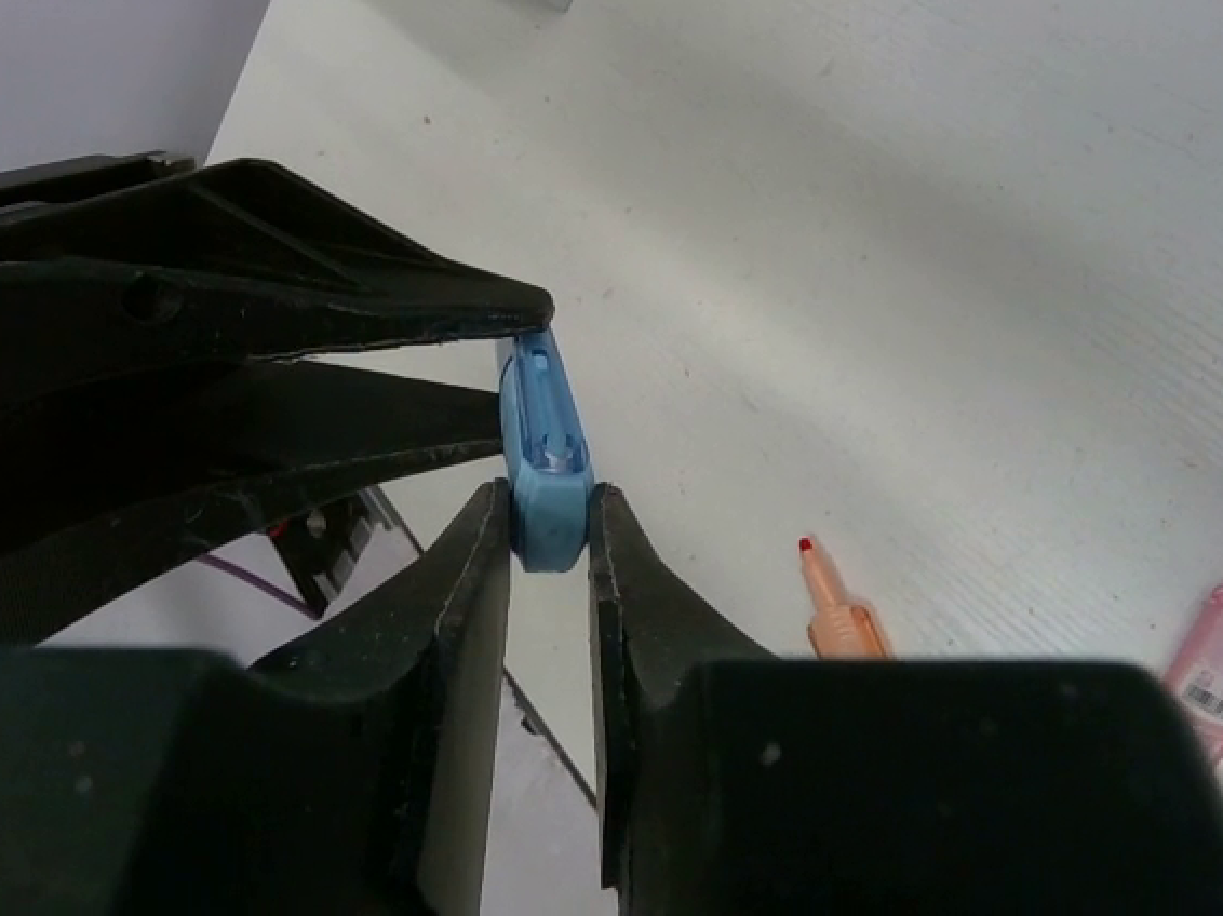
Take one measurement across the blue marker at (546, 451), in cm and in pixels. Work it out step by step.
Real size ≈ 1.4 cm
Edges: (507, 455), (586, 448)
Size in pixels = √((586 − 507)² + (455 − 448)²) = 79 px
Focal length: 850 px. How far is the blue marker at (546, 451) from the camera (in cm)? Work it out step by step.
Depth = focal length × real size ÷ size in pixels = 850 × 1.4 ÷ 79 = 15.1 cm
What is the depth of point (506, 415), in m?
0.165
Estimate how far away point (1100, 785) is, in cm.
3.1
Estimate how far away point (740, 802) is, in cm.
3.3
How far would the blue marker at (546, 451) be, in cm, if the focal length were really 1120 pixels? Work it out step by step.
Depth = focal length × real size ÷ size in pixels = 1120 × 1.4 ÷ 79 = 19.8 cm
